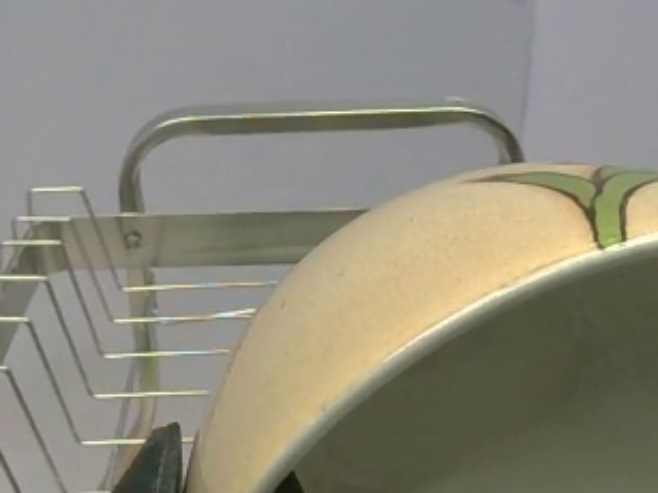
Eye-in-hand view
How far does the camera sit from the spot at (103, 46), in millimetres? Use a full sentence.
Measured from the camera, the spot at (103, 46) is 502 millimetres away.

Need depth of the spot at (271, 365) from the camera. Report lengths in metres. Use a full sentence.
From the lens, the spot at (271, 365) is about 0.10 metres away.

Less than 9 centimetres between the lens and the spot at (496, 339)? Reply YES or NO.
NO.

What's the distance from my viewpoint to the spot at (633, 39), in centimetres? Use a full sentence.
In this image, the depth of the spot at (633, 39) is roughly 68 centimetres.

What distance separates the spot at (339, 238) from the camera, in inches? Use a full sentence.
Seen from the camera, the spot at (339, 238) lies at a depth of 5 inches.

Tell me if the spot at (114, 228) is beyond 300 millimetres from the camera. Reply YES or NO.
YES.

